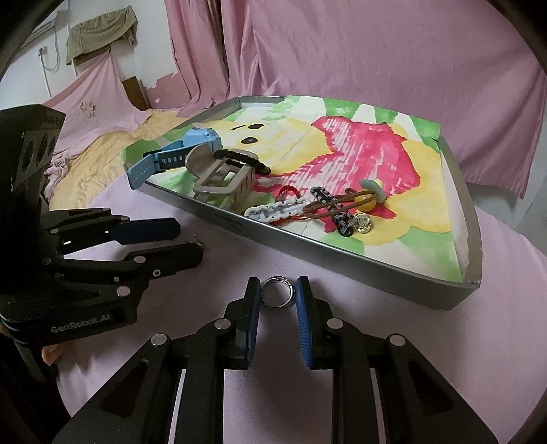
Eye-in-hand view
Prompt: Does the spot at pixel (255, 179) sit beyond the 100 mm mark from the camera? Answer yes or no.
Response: Yes.

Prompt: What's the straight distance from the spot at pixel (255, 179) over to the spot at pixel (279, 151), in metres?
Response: It comes to 0.064 m.

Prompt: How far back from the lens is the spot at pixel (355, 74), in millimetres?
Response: Around 628 mm.

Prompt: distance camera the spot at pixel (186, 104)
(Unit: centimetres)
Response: The spot at pixel (186, 104) sits about 153.4 cm away.

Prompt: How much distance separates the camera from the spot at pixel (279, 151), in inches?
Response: Its depth is about 9.1 in.

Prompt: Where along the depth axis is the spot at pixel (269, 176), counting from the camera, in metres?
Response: Somewhere near 0.199 m.

